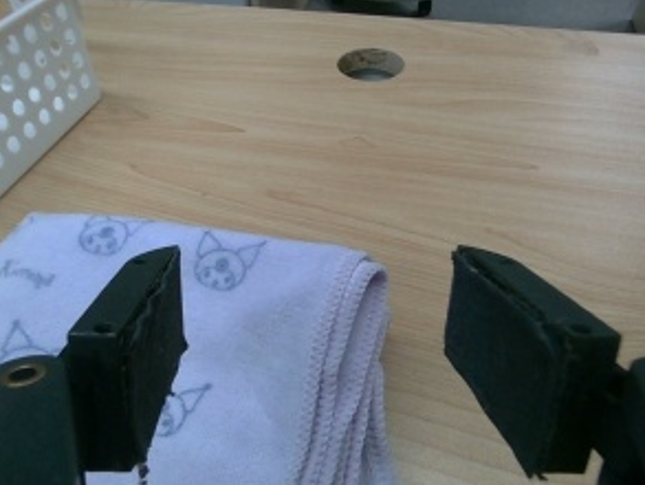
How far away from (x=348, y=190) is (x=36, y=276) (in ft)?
0.528

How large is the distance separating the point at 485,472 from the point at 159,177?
0.221 meters

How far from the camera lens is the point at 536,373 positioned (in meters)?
0.075

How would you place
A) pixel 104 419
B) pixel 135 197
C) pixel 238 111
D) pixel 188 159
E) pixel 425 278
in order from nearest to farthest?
pixel 104 419 → pixel 425 278 → pixel 135 197 → pixel 188 159 → pixel 238 111

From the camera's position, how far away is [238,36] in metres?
0.400

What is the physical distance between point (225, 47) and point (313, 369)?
318mm

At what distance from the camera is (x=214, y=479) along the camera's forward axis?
142mm

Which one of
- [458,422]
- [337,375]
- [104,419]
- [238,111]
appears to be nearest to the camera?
[104,419]

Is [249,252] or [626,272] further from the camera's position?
[626,272]

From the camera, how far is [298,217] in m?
0.253

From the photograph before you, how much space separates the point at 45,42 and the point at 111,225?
15.3 centimetres

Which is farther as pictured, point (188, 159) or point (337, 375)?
point (188, 159)

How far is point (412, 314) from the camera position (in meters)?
0.213

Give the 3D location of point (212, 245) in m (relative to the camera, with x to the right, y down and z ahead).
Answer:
(-0.044, 0.001, 0.188)

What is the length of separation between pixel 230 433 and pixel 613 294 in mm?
175

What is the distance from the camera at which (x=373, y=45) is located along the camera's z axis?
1.259ft

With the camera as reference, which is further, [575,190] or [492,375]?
[575,190]

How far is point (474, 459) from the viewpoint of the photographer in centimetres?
17.2

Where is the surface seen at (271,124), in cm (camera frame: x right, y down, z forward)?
(-3.4, -7.7, 31.1)

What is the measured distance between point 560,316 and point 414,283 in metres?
0.151

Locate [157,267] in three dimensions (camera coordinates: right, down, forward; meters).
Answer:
(-0.031, 0.005, 0.087)

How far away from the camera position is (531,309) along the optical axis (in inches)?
3.10

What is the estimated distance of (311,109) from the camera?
1.062 feet
